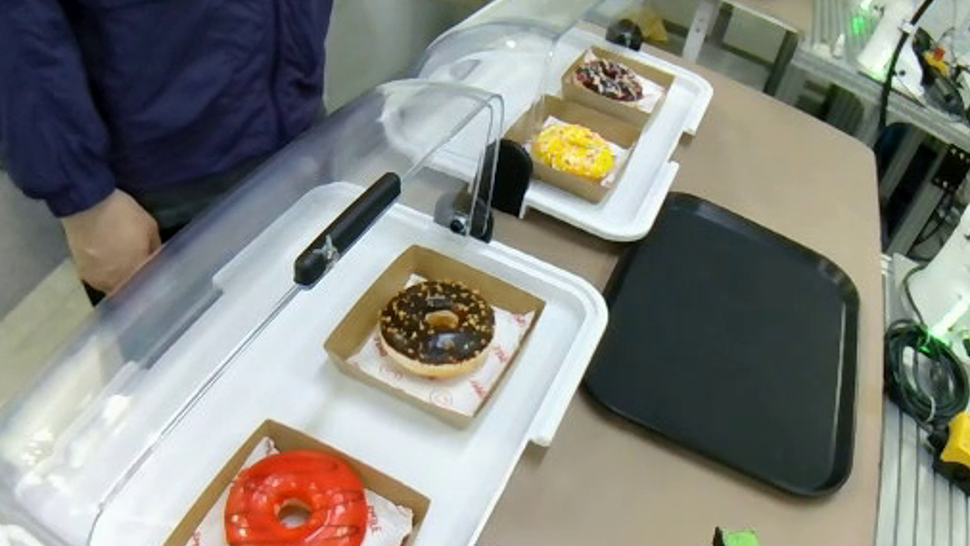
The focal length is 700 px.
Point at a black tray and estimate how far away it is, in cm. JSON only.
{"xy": [727, 351], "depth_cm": 62.4}
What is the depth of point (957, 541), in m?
0.697
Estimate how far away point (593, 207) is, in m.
0.718
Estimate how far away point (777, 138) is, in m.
0.921
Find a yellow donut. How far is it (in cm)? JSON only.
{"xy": [570, 148], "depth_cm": 73.8}
